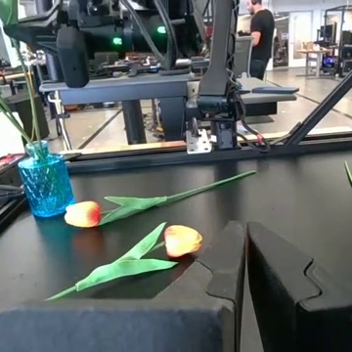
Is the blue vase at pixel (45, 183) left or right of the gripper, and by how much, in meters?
left by 0.260
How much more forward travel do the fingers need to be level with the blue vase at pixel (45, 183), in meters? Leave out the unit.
0.330
